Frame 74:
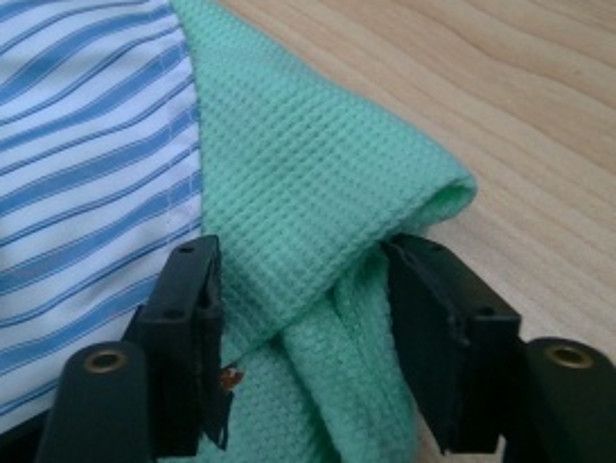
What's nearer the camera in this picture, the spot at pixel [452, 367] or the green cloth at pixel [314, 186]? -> spot at pixel [452, 367]
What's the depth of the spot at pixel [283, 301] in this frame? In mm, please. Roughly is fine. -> 88
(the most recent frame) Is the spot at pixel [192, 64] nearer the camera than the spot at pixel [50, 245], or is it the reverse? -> spot at pixel [50, 245]
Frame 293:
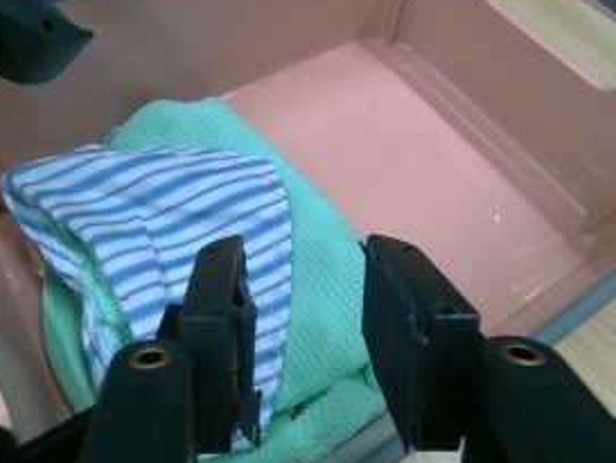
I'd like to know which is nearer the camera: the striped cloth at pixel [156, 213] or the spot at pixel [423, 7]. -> striped cloth at pixel [156, 213]
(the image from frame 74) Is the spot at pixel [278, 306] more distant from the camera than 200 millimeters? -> no
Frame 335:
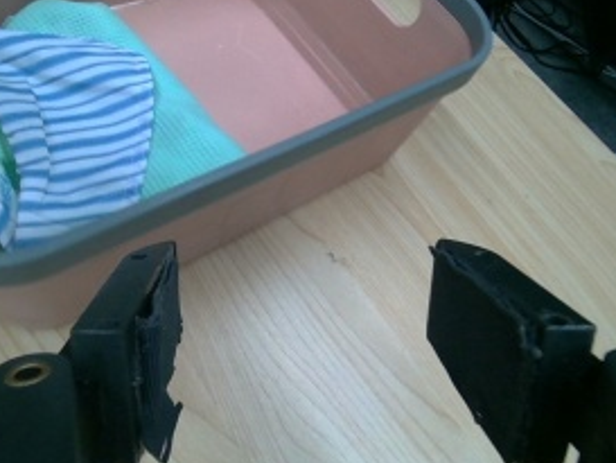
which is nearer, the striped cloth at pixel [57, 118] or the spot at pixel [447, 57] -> striped cloth at pixel [57, 118]
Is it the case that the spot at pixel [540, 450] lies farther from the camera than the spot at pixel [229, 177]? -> no
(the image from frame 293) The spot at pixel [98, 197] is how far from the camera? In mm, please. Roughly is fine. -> 189
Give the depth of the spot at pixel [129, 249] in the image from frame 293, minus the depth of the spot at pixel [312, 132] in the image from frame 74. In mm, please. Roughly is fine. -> 76
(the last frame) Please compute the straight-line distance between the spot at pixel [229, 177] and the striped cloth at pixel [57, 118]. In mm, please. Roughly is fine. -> 117
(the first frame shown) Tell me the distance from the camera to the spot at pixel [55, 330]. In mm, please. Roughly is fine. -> 83
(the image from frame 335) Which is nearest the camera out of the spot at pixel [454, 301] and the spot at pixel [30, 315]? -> spot at pixel [454, 301]
